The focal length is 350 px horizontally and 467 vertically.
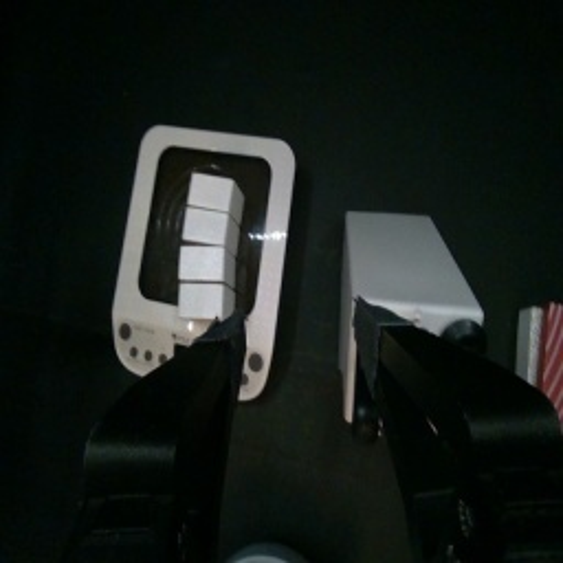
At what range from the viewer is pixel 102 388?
302 millimetres

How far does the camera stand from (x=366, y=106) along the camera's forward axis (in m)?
0.301

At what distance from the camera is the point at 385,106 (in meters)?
0.298

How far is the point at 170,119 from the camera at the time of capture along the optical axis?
1.051 ft

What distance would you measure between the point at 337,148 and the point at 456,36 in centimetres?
12.3

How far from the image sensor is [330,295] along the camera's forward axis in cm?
28.6

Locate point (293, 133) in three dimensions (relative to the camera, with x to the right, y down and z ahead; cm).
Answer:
(0.9, -9.7, 30.6)

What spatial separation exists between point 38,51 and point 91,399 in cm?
27.2

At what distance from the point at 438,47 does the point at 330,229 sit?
0.151 m

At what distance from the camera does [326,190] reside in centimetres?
29.6

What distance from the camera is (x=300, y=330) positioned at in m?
0.285

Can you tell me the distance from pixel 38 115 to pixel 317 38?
28.2 centimetres

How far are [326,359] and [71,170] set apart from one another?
278 millimetres

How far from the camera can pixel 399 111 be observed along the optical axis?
29.6cm

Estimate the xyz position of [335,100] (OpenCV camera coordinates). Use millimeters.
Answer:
(46, -119, 305)

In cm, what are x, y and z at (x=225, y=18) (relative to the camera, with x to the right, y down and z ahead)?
(-5.5, -18.5, 32.3)

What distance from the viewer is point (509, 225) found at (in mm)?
271
